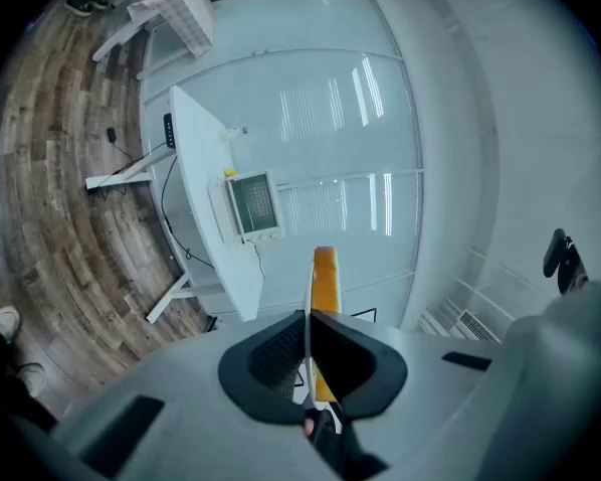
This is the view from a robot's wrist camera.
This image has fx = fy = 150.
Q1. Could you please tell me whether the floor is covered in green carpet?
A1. No, it has wood-look planks.

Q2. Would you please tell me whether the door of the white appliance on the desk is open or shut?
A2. The appliance's door is shut.

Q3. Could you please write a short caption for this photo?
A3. A sideways wide-angle view from a gripper facing a white desk with a small white oven-like appliance on it.

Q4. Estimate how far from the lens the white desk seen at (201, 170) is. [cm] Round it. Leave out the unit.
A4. 54

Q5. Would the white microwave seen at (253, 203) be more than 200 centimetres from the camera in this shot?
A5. no

